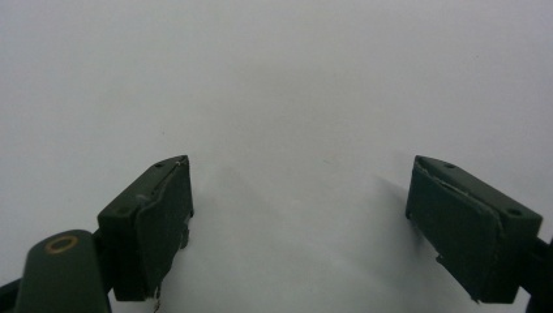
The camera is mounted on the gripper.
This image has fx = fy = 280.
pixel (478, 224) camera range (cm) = 6.4
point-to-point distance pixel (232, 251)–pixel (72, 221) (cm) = 6.2
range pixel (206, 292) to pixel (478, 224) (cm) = 8.3
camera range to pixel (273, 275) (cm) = 10.0
